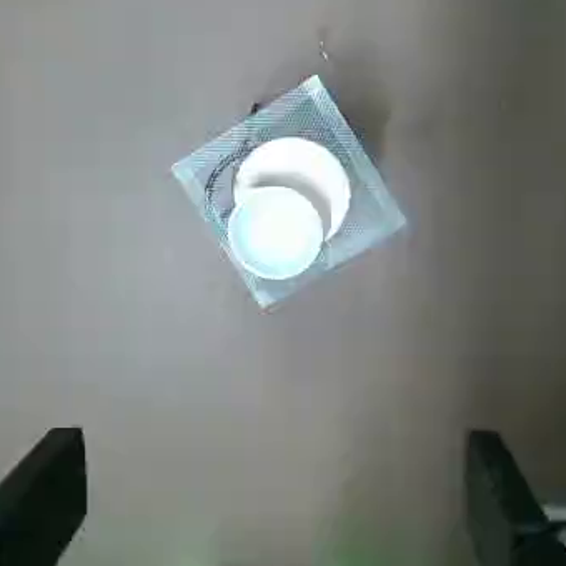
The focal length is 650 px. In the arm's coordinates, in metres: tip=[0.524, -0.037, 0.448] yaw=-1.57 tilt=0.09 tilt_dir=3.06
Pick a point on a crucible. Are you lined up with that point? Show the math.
Crucible: pixel (283, 205)
Spot straight below the gripper: (312, 210)
Gap right in the image ≈ -0.020 m
Gap up in the image ≈ 0.004 m
Image right, in the arm's axes = (cos(yaw), sin(yaw)) = (cos(-1.57), sin(-1.57)) = (0.001, -1.000)
Image up, in the arm's axes = (-sin(yaw), cos(yaw)) = (1.000, 0.001)
Move = gap right × image right + gap up × image up = -0.020 × (0.001, -1.000) + 0.004 × (1.000, 0.001) = (0.004, 0.020) m
Target = tip + move = (0.524, -0.037) + (0.004, 0.020) = (0.528, -0.017) m
Distance to move = √(0.004² + 0.020²) = 0.02040 m
Lined up (within 0.02 m)? 0.02040 ≥ 0.02, so no
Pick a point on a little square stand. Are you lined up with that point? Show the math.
Little square stand: pixel (365, 222)
Spot straight below the gripper: (312, 210)
Gap right in the image ≈ 0.038 m
Gap up in the image ≈ -0.012 m
Image right, in the arm's axes = (cos(yaw), sin(yaw)) = (cos(-1.57), sin(-1.57)) = (0.001, -1.000)
Image up, in the arm's axes = (-sin(yaw), cos(yaw)) = (1.000, 0.001)
Move = gap right × image right + gap up × image up = 0.038 × (0.001, -1.000) + (-0.012) × (1.000, 0.001) = (-0.012, -0.038) m
Target = tip + move = (0.524, -0.037) + (-0.012, -0.038) = (0.512, -0.075) m
Distance to move = √((-0.012)² + (-0.038)²) = 0.040 m
Lined up (within 0.02 m)? 0.040 ≥ 0.02, so no
